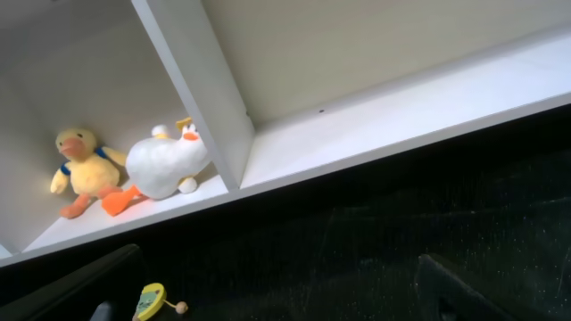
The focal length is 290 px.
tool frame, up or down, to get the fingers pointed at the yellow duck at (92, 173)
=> Down.
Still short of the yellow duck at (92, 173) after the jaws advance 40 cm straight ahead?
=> No.
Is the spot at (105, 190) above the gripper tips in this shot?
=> Yes.
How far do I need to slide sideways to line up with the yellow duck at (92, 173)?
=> Left by 28.6 cm.
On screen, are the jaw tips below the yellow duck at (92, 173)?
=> Yes.
